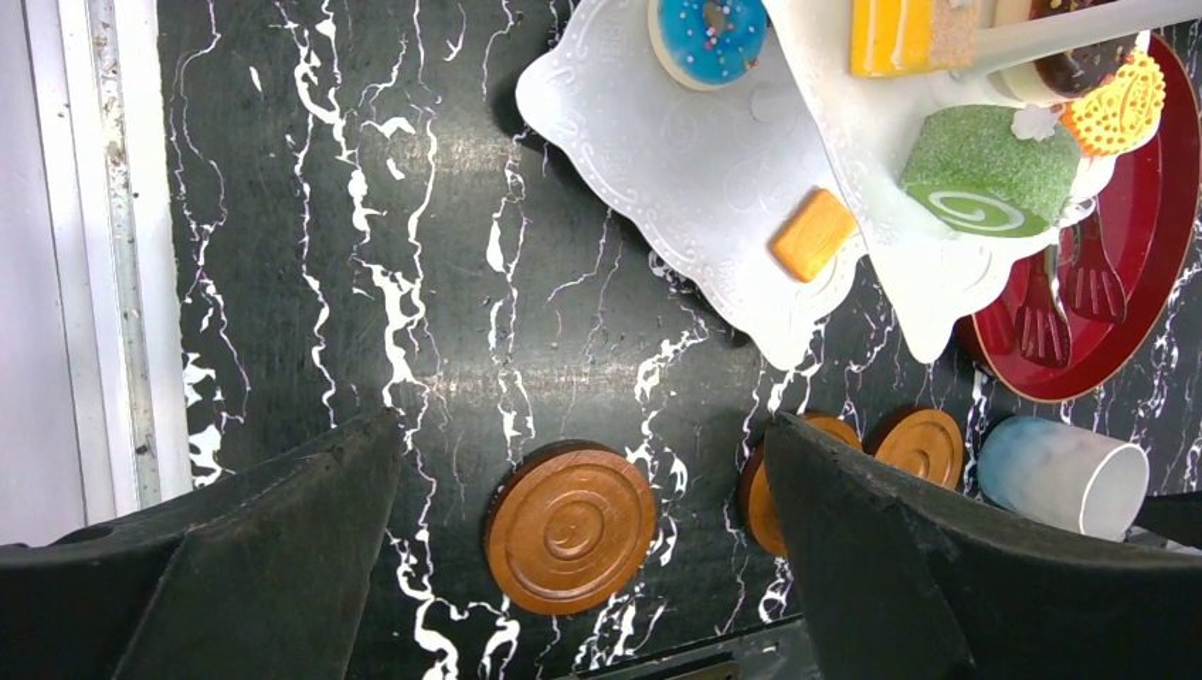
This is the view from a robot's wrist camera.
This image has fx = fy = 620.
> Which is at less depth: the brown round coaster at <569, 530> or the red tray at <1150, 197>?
brown round coaster
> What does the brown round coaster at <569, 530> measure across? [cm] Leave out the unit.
10.7
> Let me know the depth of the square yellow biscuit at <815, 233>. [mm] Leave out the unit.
396
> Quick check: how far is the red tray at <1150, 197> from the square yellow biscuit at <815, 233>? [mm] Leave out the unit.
409
